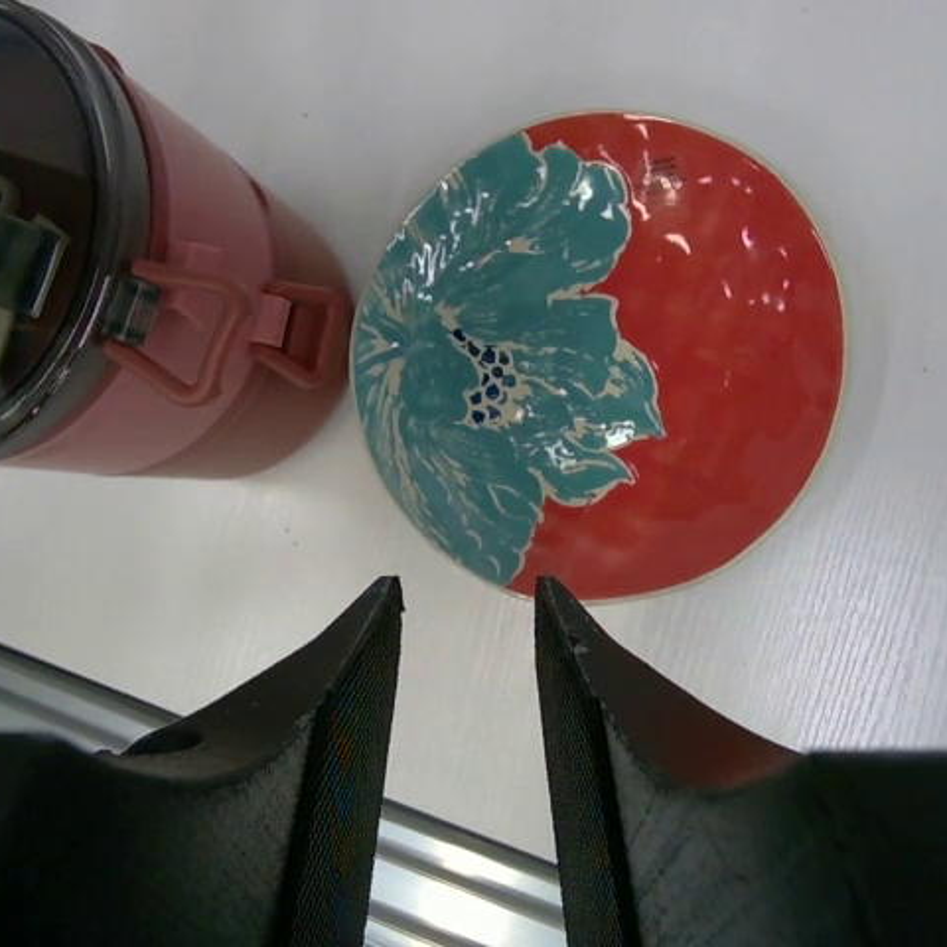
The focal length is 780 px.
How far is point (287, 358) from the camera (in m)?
0.291
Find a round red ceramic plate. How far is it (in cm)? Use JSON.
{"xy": [602, 330], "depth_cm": 34.7}
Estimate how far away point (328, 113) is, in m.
0.399
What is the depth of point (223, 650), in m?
0.399
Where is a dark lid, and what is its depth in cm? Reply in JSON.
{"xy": [28, 139], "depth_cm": 23.3}
